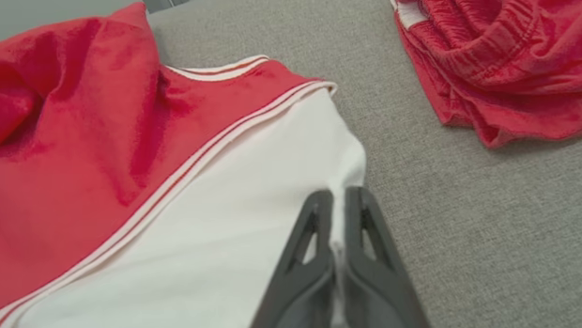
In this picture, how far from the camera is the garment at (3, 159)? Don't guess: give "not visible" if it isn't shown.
About 264 mm.
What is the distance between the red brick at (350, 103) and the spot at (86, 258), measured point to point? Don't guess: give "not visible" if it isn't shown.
not visible
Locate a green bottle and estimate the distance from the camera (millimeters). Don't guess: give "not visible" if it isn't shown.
not visible
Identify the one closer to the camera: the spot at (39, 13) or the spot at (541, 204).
The spot at (541, 204).
